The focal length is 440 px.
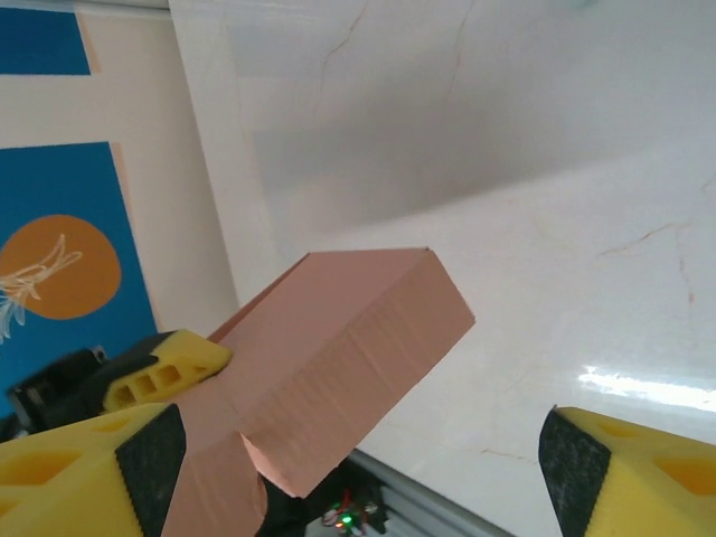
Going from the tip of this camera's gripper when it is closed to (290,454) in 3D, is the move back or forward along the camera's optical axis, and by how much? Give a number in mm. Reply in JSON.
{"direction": "forward", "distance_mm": 64}

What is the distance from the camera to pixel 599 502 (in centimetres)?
7.3

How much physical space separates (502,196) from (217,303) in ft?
2.12

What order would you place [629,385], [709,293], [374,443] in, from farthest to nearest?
[374,443] > [629,385] > [709,293]

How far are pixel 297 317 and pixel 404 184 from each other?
0.17 meters

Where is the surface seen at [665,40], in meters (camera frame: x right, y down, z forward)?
(0.135, -0.100, 0.191)

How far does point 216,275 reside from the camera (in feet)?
2.66

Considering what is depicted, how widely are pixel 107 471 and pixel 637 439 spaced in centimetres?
8.7

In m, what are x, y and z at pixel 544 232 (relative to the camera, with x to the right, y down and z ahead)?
(0.112, -0.022, 0.260)

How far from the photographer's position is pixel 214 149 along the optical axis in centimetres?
69.3

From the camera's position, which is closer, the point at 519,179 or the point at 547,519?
the point at 519,179

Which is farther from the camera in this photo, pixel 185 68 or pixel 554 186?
pixel 185 68

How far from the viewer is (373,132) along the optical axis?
0.37m

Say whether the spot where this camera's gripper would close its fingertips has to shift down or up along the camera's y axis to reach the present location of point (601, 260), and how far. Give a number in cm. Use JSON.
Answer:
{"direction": "up", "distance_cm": 3.8}

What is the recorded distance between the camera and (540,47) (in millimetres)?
236

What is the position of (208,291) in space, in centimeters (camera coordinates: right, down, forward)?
(-26.9, 4.2, 80.2)

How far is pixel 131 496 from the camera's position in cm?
7.5

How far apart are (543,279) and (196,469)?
21.6 centimetres

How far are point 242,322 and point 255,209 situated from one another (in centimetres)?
34.3

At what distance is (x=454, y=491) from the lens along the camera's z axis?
0.39 meters

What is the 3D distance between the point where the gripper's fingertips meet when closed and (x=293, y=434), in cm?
7.4

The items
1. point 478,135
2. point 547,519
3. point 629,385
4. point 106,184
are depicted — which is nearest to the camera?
point 629,385

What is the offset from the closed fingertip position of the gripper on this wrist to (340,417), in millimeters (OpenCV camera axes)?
(-7, 23, 73)

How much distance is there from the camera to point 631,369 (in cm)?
23.6

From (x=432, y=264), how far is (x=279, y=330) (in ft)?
0.29

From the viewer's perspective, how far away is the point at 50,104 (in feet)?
2.23
